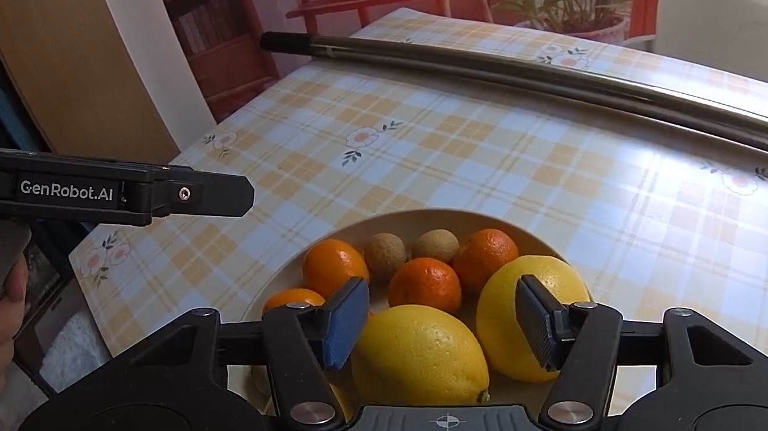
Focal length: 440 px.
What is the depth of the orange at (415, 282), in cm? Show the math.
True size ≈ 3.8 cm
Edges: (391, 279), (461, 288)
Size in the image = √((461 − 391)² + (288 − 279)²) = 71 px
Distance from the camera = focal length × true size / size in the image = 440 × 3.8 / 71 = 23.5 cm
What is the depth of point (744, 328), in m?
0.202
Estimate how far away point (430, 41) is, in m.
0.543
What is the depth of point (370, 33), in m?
0.609
